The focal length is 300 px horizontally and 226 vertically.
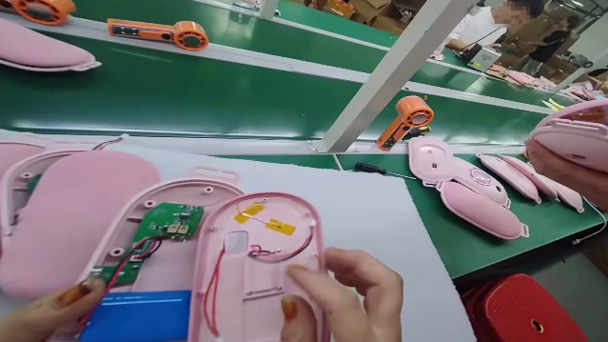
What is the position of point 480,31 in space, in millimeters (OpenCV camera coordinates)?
(1121, -1188, 1598)

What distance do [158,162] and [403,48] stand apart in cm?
34.7

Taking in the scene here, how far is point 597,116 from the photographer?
0.210 meters

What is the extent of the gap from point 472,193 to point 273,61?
0.559 meters

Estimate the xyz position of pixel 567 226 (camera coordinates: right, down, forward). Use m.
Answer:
(0.616, 0.182, 0.621)

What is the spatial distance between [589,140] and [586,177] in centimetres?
5.3

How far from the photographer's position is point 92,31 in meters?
0.602

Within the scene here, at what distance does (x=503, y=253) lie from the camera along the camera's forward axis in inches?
20.06

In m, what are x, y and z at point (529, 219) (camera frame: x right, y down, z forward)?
(0.495, 0.147, 0.598)

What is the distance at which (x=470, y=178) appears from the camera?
22.52 inches

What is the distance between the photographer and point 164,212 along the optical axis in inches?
10.61

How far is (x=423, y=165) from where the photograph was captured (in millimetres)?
568

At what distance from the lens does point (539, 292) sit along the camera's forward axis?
0.810 meters

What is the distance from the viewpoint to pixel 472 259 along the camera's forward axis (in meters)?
0.476

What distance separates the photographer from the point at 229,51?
2.158ft
